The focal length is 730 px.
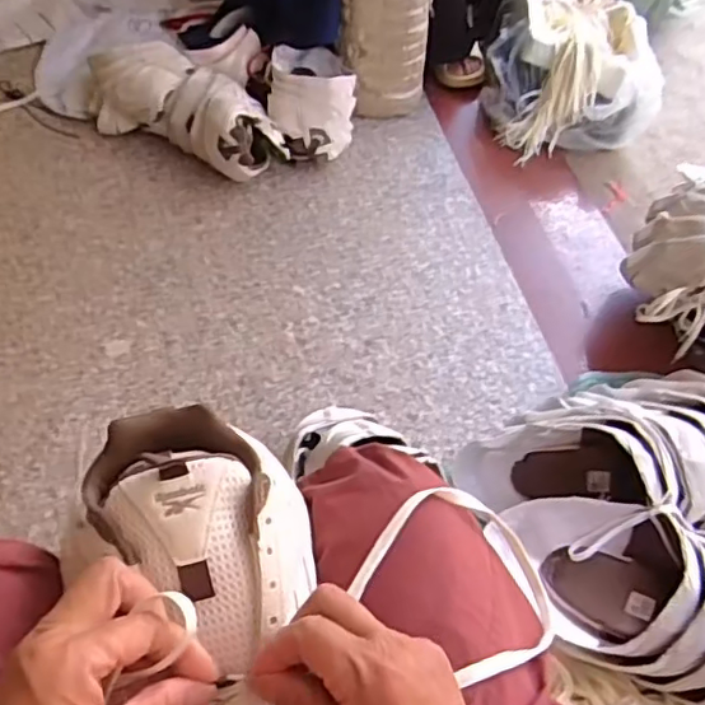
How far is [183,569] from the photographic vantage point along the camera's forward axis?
1.191 ft

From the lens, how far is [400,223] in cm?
125.8

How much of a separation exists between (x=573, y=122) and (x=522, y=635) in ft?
3.95

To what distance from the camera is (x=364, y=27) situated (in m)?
1.30

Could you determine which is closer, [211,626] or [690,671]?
[211,626]

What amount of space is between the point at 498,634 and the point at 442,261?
0.87m

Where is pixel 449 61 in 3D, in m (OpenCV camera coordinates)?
(0.204, -0.607, 1.521)

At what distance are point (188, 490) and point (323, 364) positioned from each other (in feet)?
2.21

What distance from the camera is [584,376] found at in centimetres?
102.0

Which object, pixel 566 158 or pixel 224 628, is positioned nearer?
pixel 224 628

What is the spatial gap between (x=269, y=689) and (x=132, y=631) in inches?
2.84

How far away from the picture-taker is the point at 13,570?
0.39 meters

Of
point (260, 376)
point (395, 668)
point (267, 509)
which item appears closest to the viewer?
point (395, 668)

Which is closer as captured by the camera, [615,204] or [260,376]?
[260,376]

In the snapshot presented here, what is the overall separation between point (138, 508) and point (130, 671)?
0.08 meters

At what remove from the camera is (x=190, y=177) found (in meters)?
1.29

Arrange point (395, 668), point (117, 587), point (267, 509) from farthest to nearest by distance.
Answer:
point (267, 509), point (117, 587), point (395, 668)

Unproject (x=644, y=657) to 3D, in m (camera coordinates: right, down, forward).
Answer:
(0.288, 0.300, 0.703)

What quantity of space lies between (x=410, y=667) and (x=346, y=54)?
1.24 m

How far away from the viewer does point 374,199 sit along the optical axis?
129.7cm

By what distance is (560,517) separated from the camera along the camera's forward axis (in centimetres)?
81.3

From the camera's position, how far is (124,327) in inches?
41.84

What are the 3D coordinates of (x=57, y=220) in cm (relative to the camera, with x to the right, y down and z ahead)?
(-47.9, -21.4, 119.7)
